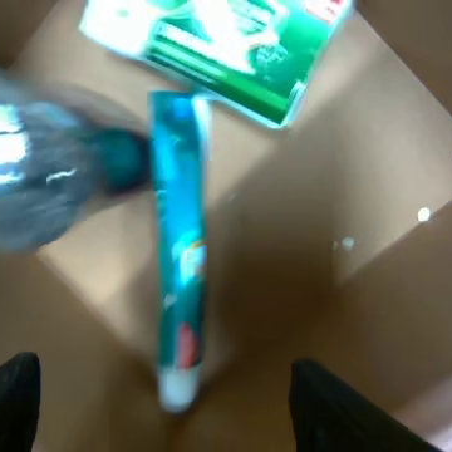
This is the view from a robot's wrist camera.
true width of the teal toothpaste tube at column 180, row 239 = 0.8 inches
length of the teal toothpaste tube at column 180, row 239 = 5.8 inches
